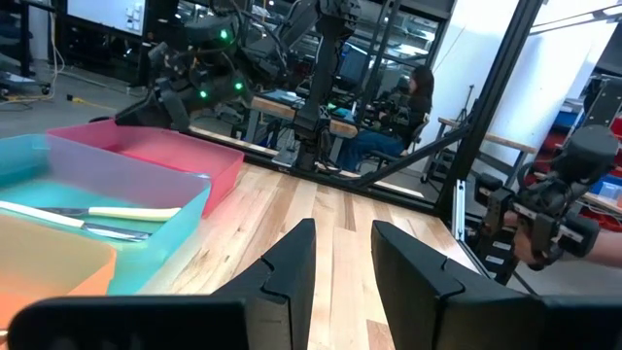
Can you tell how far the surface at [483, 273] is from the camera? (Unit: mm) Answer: By my estimate, the surface at [483, 273] is 553 millimeters from the camera.
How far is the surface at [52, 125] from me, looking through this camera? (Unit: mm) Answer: The surface at [52, 125] sits 2698 millimeters from the camera.
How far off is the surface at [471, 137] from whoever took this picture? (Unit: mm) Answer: Measured from the camera, the surface at [471, 137] is 716 millimeters away.
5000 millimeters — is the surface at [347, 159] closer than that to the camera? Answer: Yes
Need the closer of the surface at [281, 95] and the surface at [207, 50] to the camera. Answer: Between the surface at [281, 95] and the surface at [207, 50], the lens is nearest to the surface at [207, 50].
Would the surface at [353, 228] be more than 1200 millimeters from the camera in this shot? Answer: No
